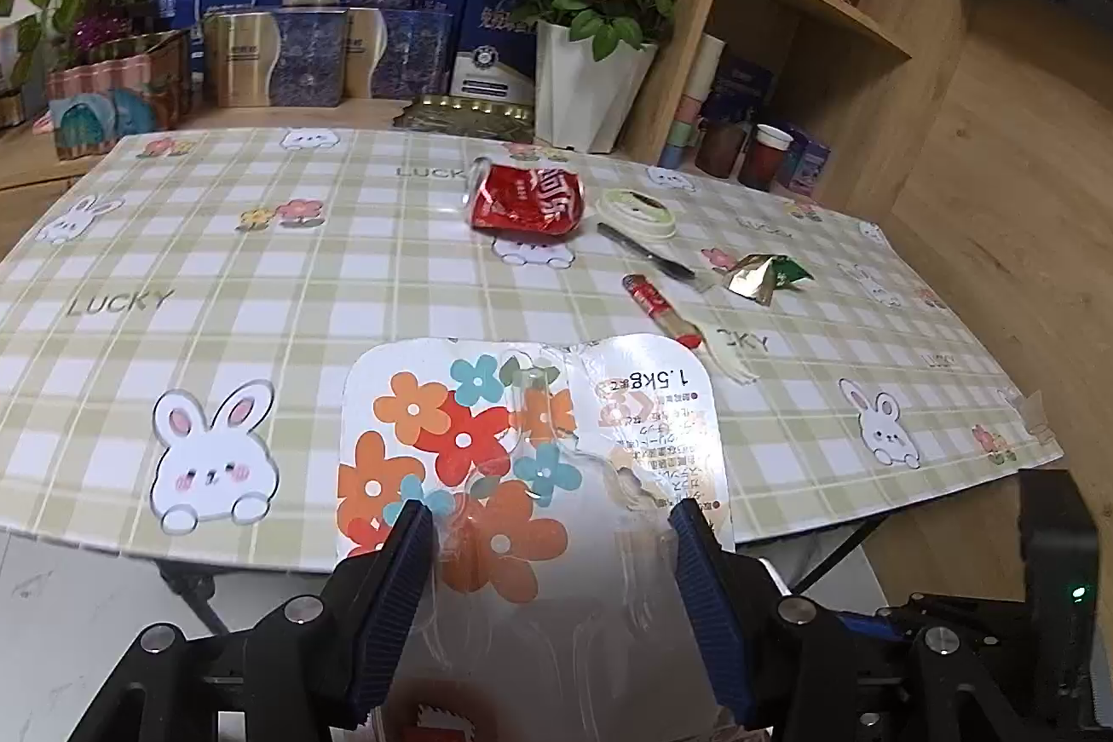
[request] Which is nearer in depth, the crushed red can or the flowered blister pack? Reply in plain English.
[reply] It looks like the flowered blister pack is nearer.
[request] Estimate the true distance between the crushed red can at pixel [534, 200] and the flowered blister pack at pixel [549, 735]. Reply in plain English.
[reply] It's about 403 mm.
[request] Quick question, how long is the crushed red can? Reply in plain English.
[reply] About 99 mm.
